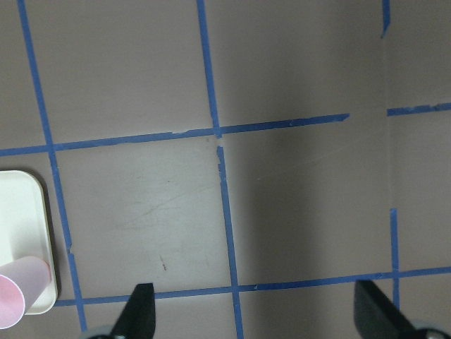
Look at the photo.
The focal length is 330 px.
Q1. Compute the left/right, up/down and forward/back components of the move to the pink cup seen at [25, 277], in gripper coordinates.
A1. Left by 11.8 inches, down by 5.0 inches and forward by 11.3 inches

